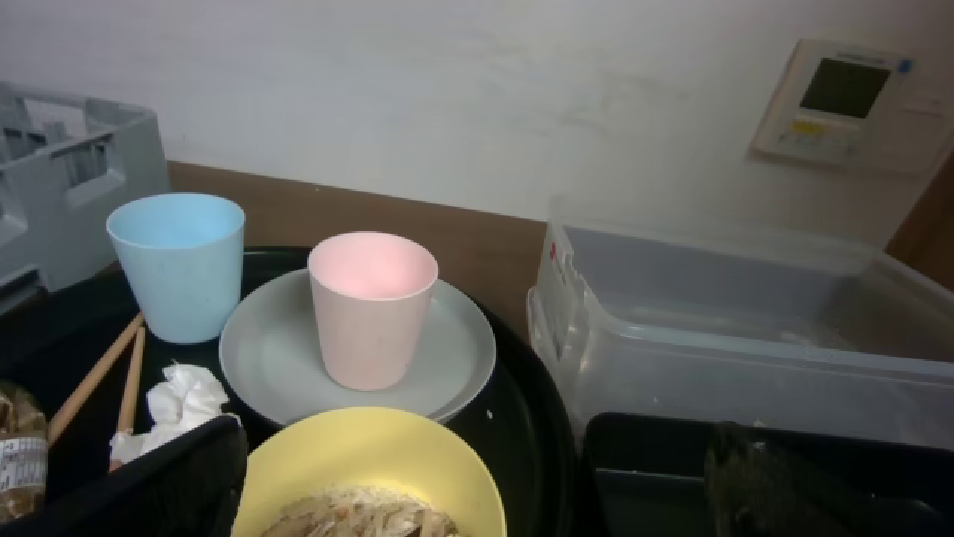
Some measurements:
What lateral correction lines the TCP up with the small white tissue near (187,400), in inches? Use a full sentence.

Taken left-right from the claw, the small white tissue near (187,400) is located 5.6 in to the left.

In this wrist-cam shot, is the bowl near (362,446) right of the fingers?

no

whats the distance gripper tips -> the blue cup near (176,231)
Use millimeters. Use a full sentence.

Distance from the claw tips to the blue cup near (176,231) is estimated at 325 mm.

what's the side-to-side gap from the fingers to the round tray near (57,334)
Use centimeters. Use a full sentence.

Lining my fingers up with the round tray near (57,334) takes a sideways move of 27.6 cm to the left.

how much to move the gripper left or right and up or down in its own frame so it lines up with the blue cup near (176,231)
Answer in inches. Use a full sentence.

The alignment correction needed for the blue cup near (176,231) in the gripper's own frame is 8.3 in to the left and 1.8 in down.

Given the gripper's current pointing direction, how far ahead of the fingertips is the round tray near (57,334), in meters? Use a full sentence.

The approach depth from the fingertips to the round tray near (57,334) is about 0.195 m.

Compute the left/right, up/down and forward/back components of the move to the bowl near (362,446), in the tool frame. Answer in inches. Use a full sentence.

Using the gripper's own axes, the move from the fingertips to the bowl near (362,446) is 2.3 in to the left, 4.6 in down and 4.6 in forward.

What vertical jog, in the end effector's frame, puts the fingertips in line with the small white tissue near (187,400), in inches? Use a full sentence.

The gripper's vertical error to the small white tissue near (187,400), expressed in its own frame, is 3.5 in down.

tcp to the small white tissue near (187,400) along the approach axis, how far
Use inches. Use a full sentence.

The small white tissue near (187,400) lies ahead of the gripper tips, along the gripper axis, by 4.6 in.

